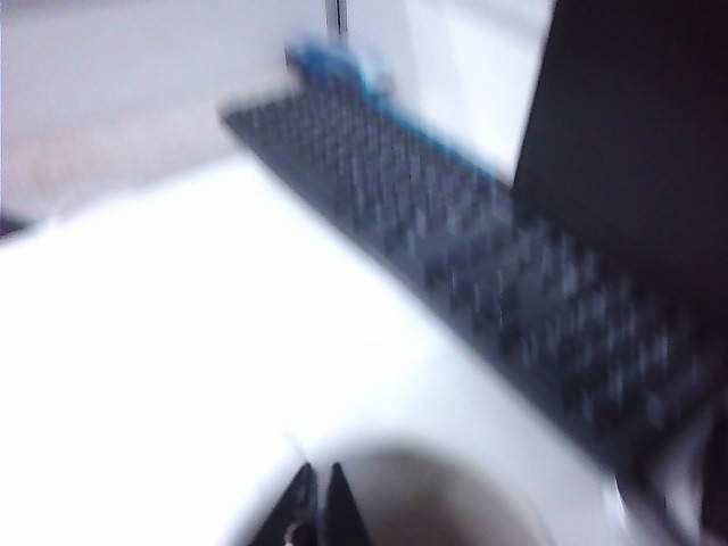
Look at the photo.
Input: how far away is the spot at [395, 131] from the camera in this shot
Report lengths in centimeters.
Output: Its depth is about 45.2 centimeters.
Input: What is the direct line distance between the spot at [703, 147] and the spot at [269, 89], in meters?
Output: The distance is about 0.558 meters.
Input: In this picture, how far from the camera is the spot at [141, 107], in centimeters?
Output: Roughly 61.2 centimeters from the viewpoint.
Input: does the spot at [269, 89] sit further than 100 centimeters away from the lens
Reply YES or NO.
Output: NO
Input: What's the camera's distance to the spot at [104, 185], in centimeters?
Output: Somewhere near 50.2 centimeters.
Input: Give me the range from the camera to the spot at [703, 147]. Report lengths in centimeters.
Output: Approximately 18.3 centimeters.
